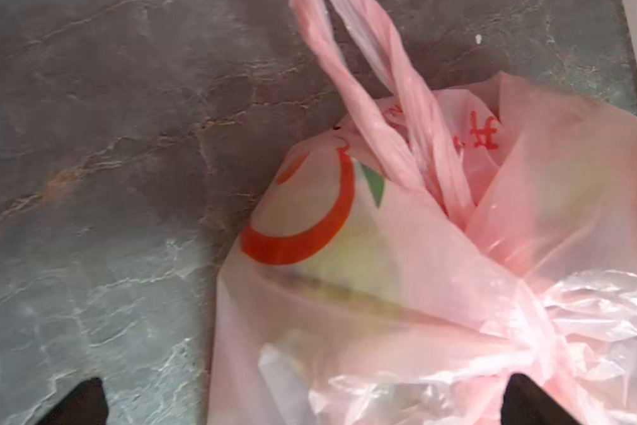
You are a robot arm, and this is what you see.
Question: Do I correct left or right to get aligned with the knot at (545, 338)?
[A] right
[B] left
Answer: A

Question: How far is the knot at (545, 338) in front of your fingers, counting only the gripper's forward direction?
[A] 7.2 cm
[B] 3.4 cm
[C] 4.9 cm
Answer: B

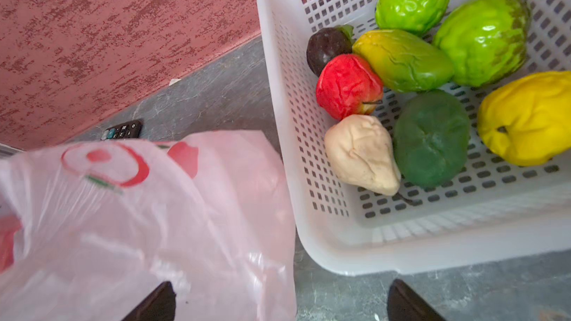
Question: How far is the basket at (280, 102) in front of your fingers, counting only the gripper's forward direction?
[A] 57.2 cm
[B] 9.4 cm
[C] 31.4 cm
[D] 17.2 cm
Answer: D

